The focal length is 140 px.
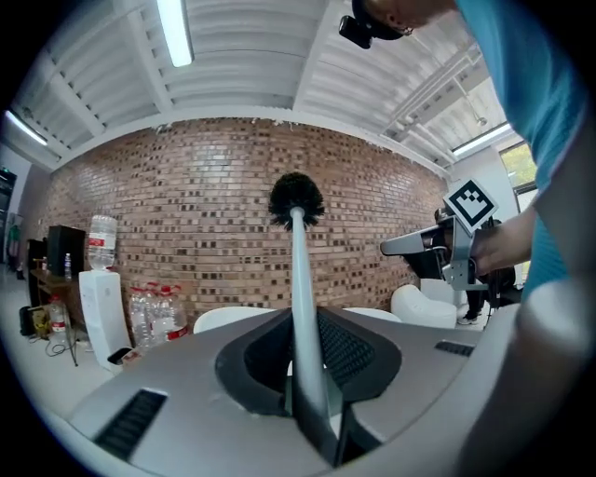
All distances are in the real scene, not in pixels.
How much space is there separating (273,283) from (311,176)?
1.033 metres

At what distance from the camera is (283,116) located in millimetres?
1352

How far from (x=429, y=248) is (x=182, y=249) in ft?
4.504

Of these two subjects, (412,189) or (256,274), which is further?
(412,189)

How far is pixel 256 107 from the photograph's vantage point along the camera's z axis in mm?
1289

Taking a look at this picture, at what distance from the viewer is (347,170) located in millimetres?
1442

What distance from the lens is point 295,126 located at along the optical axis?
136.9cm

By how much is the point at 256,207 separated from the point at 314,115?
142.4 centimetres

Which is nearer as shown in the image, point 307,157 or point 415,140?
point 307,157

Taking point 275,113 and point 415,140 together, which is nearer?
point 275,113

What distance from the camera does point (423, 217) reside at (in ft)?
5.665

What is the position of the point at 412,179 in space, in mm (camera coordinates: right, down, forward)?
(1729, -827, 1788)

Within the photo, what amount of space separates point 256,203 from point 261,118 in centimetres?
103.0

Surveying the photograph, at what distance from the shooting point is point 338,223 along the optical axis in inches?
51.44

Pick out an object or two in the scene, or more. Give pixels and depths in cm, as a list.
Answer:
- brick wall (185, 205): 97.6 cm

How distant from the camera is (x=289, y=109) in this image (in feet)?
4.569

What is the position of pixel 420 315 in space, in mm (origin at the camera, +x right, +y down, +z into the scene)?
(1044, 731, 904)

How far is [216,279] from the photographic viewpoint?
965 mm
